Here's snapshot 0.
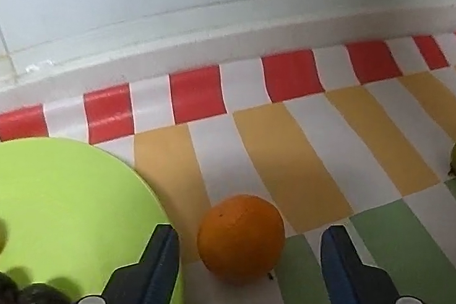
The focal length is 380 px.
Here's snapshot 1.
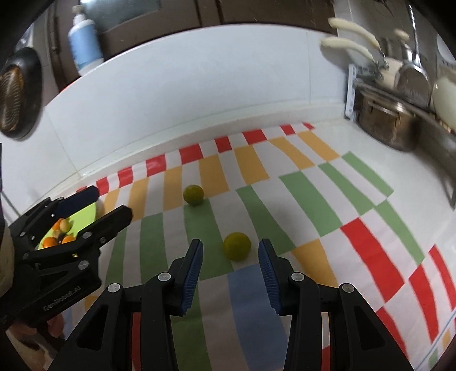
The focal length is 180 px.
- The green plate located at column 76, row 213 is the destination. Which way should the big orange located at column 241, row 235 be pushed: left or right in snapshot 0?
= left
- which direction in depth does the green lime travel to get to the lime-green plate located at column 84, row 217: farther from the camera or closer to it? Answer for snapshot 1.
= farther
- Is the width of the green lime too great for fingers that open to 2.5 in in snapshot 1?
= No
